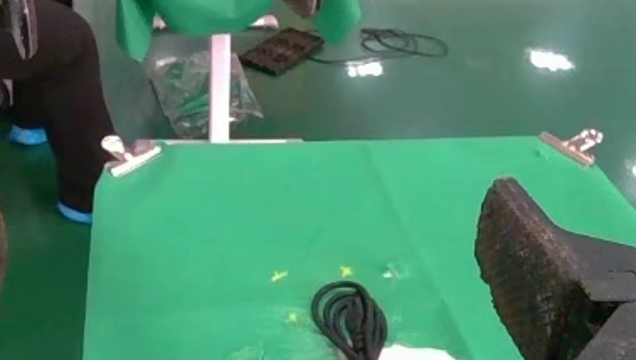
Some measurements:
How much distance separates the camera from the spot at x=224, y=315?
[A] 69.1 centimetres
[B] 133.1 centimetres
[A] 69.1 centimetres
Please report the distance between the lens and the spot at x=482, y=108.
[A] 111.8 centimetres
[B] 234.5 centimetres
[B] 234.5 centimetres
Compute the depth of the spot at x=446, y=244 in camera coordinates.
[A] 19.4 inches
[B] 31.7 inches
[B] 31.7 inches
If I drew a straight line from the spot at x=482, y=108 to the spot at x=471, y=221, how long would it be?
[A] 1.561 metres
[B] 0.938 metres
[A] 1.561 metres
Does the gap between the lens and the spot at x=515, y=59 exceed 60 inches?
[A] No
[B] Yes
[B] Yes
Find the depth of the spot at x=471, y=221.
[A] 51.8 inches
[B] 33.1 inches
[B] 33.1 inches
